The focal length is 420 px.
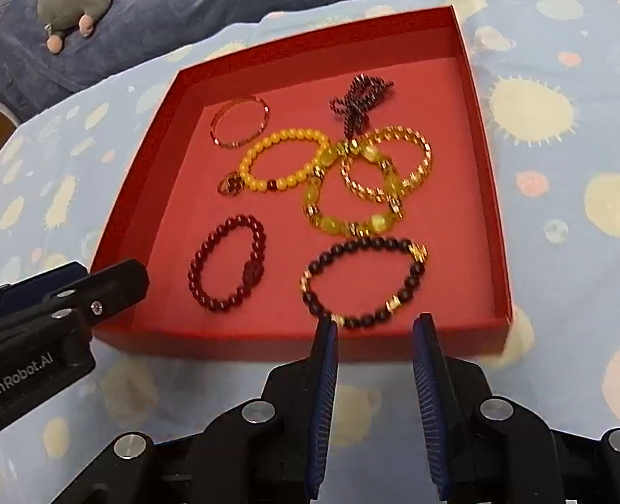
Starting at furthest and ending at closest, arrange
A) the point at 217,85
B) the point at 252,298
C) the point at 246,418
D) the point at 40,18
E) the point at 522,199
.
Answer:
the point at 40,18, the point at 217,85, the point at 252,298, the point at 522,199, the point at 246,418

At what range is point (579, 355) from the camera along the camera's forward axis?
0.557 feet

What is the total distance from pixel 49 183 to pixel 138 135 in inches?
5.86

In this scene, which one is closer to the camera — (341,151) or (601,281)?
(601,281)

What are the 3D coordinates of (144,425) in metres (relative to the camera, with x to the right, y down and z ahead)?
(-0.108, 0.109, 0.239)

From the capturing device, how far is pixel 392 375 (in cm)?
20.2

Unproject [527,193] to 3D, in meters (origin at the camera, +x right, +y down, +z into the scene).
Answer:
(0.126, -0.033, 0.222)

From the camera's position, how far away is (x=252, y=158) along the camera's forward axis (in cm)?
31.5

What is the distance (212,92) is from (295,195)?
6.14 inches

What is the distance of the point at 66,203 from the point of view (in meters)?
0.397

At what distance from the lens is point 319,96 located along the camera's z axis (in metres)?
0.328

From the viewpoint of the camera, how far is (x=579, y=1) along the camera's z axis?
0.291 meters

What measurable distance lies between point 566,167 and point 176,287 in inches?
10.40

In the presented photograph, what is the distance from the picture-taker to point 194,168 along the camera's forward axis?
1.111ft

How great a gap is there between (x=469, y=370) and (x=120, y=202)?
0.855 ft

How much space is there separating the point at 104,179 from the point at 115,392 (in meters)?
0.223

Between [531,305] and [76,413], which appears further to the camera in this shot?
[76,413]

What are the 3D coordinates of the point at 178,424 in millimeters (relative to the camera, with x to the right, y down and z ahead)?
(-81, 102, 232)

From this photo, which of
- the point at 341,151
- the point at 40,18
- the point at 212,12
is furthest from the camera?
the point at 40,18

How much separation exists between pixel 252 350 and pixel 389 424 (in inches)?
2.98

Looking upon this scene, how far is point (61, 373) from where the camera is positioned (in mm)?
108

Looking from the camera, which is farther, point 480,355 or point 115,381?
point 115,381

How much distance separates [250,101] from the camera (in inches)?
14.09
